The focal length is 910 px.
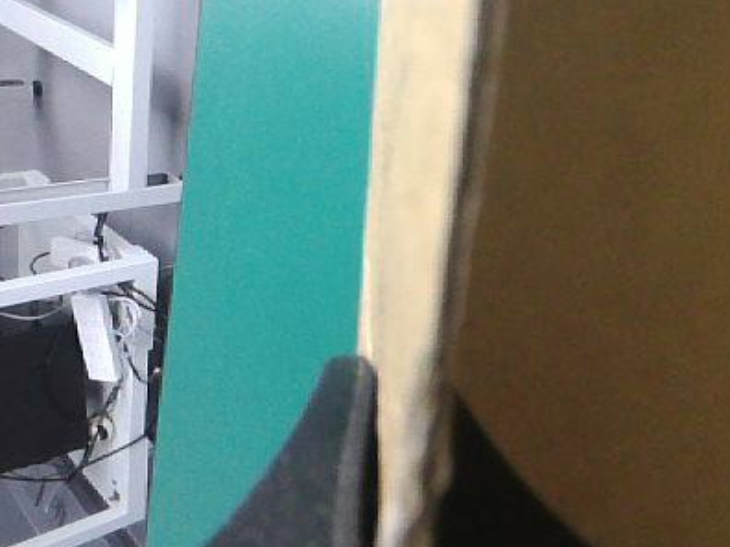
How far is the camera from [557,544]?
77 mm

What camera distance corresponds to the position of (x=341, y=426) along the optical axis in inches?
3.86

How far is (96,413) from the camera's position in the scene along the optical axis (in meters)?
2.821

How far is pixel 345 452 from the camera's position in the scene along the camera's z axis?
3.65 inches

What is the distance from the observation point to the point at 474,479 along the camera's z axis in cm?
8.8

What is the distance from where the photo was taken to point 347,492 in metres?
0.086

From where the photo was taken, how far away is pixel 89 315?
2766 mm
